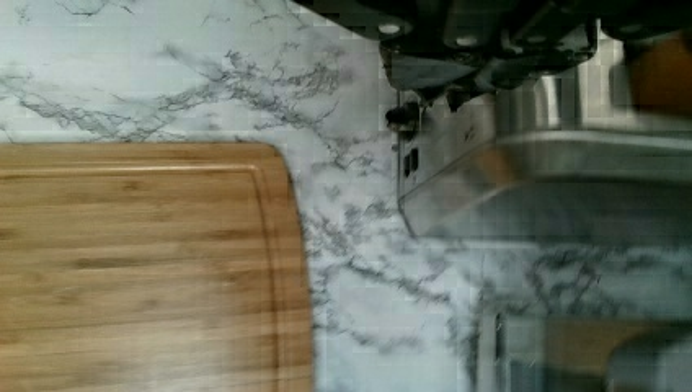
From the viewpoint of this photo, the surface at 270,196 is 0.37 m away.
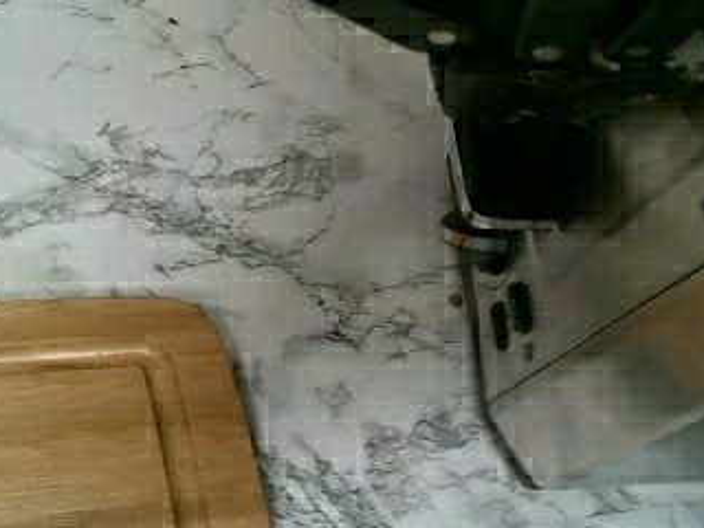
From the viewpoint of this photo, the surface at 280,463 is 0.23 m away.
